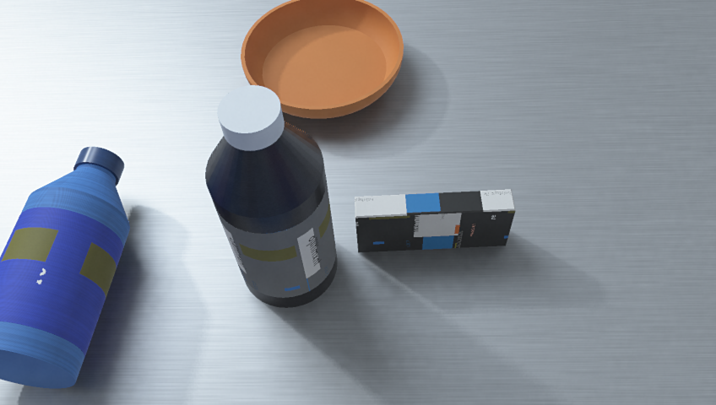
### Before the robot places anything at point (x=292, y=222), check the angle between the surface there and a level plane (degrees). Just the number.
90

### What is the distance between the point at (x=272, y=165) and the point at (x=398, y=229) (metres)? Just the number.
0.121

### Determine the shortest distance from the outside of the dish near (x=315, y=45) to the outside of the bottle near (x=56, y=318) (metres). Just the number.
0.108

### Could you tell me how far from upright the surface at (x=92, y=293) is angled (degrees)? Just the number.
13

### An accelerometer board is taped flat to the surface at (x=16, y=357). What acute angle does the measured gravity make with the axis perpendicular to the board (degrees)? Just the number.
90

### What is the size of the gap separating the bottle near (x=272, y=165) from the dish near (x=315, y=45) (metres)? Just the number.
0.080

